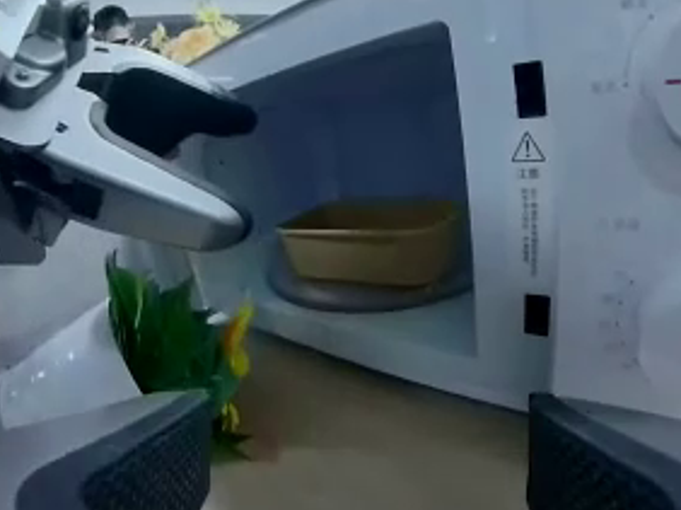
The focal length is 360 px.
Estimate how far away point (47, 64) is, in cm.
11.8
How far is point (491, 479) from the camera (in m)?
0.16
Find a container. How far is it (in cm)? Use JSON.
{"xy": [399, 242], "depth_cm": 27.5}
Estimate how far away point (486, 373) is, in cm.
19.1
